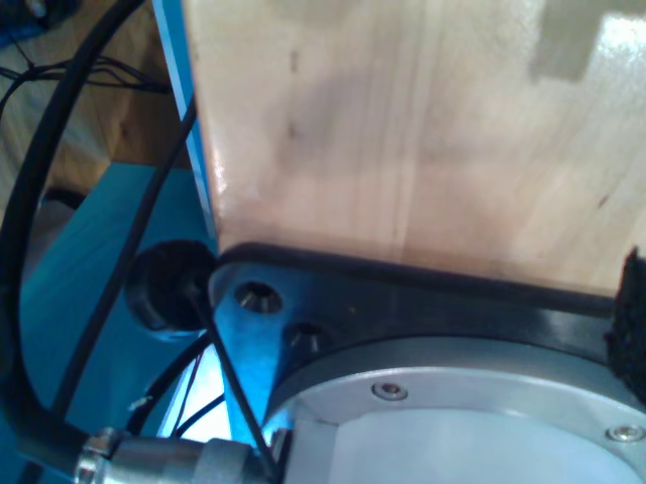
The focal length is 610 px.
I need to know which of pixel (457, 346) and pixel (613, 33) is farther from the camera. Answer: pixel (457, 346)
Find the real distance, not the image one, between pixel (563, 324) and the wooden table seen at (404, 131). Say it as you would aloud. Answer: five centimetres
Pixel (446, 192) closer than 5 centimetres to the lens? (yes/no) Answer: no
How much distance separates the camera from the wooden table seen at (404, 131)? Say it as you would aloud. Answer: ten centimetres
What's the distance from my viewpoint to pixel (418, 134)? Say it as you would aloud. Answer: ten centimetres
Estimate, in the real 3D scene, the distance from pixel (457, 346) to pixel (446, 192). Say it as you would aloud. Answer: four centimetres
